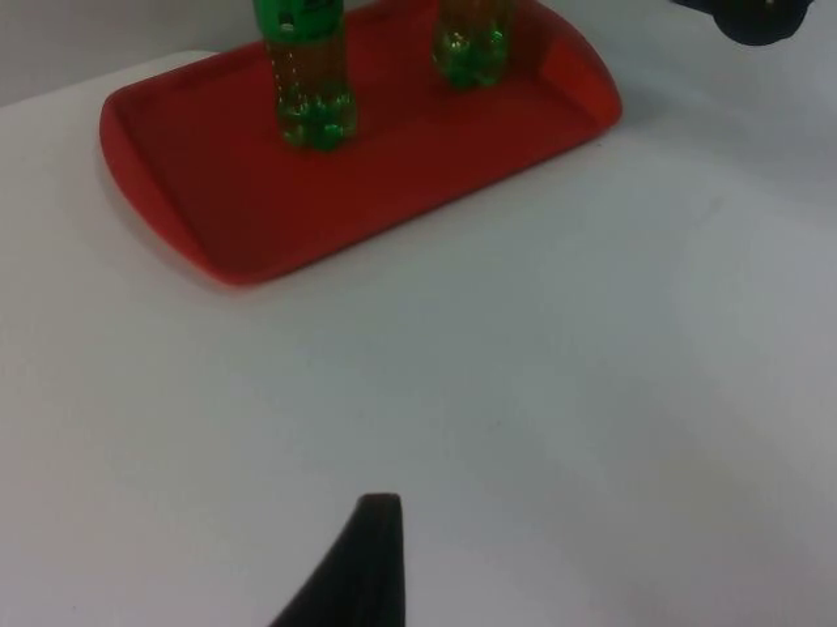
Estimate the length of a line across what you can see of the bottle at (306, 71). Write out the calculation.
Actual span ≈ 5.0 cm
Edges: (275, 76), (345, 67)
Span in the image = √((345 − 275)² + (76 − 67)²) = 71 px
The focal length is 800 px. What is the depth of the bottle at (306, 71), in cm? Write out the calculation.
Distance from the camera = focal length × actual span / span in the image = 800 × 5.0 / 71 = 56.3 cm
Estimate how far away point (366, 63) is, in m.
0.69
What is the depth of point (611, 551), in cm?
40.8
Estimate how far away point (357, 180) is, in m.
0.59
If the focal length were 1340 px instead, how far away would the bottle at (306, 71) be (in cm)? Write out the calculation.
Distance from the camera = focal length × actual span / span in the image = 1340 × 5.0 / 71 = 94.4 cm
